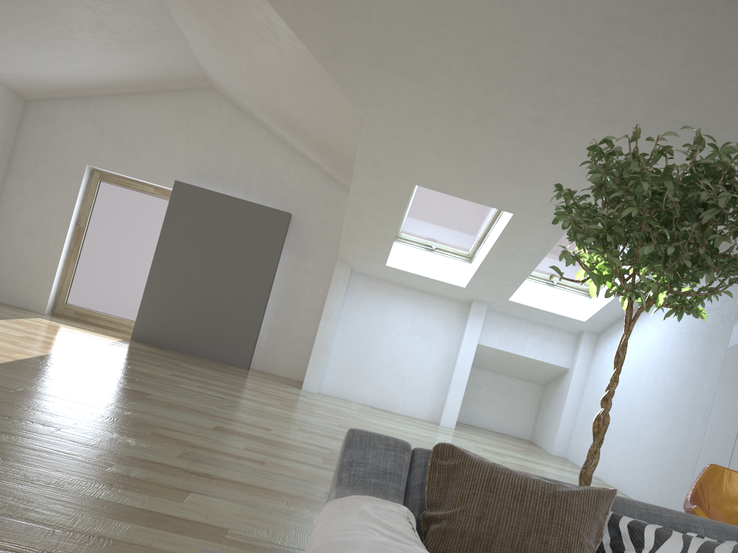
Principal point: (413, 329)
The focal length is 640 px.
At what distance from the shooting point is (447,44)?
4.68m

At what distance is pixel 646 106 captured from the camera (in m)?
4.82

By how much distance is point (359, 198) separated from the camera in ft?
22.3

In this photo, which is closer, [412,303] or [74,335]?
[74,335]

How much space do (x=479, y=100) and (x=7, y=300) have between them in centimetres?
725

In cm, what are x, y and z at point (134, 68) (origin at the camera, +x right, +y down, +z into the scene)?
(-353, -331, 810)

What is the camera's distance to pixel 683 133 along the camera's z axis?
16.4 feet

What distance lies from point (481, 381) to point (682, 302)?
23.4 feet

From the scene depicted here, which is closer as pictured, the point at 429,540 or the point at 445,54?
the point at 429,540

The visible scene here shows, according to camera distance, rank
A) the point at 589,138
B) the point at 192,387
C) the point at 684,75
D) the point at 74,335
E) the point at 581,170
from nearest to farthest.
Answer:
the point at 684,75
the point at 589,138
the point at 581,170
the point at 192,387
the point at 74,335

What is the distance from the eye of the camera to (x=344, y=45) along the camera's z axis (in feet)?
16.1

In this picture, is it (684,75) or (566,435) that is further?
(566,435)

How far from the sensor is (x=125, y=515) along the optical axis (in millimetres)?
2580

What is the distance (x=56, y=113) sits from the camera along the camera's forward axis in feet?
28.9

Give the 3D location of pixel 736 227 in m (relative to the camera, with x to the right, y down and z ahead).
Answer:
(1.09, -0.34, 2.15)

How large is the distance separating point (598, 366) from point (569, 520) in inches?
271

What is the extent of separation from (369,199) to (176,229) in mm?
3354

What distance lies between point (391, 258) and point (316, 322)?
1.78 meters

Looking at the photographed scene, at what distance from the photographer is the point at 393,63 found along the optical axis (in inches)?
195

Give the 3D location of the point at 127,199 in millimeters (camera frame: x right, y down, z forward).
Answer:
(-4068, -1851, 9120)

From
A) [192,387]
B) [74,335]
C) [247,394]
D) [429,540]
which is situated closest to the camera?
[429,540]

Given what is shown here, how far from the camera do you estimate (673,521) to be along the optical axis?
1980 millimetres

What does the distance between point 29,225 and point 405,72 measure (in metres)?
6.46
